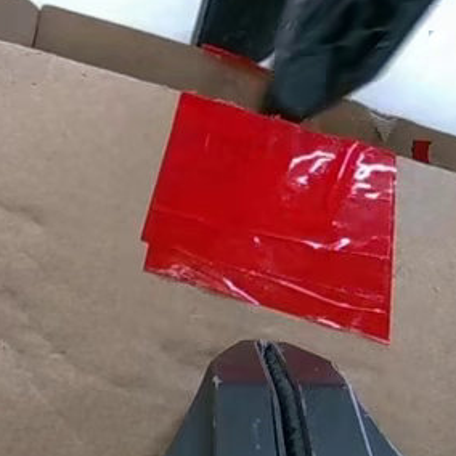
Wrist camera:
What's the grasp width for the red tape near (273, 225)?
~4.6cm
